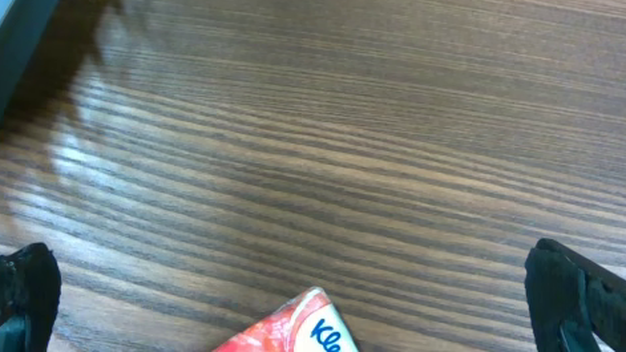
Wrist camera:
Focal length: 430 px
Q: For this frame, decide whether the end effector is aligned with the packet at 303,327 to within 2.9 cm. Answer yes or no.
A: no
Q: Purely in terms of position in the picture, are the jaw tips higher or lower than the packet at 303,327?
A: higher
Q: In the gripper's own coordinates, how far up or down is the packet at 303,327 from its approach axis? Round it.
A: down 0.07 m
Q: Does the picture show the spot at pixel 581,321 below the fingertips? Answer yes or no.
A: yes
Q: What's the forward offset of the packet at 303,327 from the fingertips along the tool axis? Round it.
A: about 0.04 m
